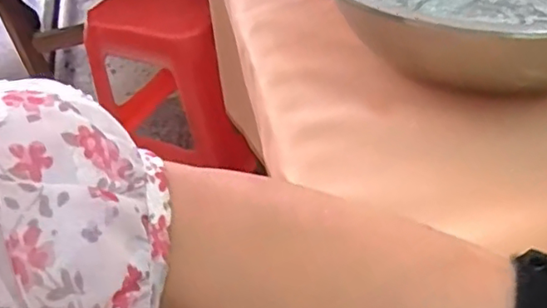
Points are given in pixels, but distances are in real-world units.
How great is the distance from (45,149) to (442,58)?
1.008 feet

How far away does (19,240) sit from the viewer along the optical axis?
5.76 inches

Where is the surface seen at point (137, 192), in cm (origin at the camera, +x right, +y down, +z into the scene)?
(-3.9, 1.1, 17.3)

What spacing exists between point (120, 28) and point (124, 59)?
0.251 ft

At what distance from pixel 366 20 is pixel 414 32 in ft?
0.127

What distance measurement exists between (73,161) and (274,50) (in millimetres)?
411

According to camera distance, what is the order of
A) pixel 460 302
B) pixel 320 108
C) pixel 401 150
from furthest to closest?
1. pixel 320 108
2. pixel 401 150
3. pixel 460 302

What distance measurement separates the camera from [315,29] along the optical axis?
22.64 inches

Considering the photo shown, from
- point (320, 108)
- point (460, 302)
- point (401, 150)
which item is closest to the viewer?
point (460, 302)

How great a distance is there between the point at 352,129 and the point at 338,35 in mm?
144

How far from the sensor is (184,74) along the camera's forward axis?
3.849ft

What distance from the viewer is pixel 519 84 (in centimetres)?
41.2

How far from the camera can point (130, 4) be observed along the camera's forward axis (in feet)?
3.779

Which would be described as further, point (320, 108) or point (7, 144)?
point (320, 108)

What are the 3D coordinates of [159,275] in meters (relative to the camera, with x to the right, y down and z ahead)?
(-0.032, 0.035, 0.173)

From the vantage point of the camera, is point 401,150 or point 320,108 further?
point 320,108

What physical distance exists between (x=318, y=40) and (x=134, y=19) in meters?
0.660

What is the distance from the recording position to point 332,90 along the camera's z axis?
1.629 ft

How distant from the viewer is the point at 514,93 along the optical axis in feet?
1.434

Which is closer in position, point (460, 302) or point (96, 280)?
point (96, 280)

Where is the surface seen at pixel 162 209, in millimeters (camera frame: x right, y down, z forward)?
(-32, 16, 176)

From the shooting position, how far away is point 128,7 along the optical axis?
3.775 ft

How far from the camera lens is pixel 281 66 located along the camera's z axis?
0.534 metres
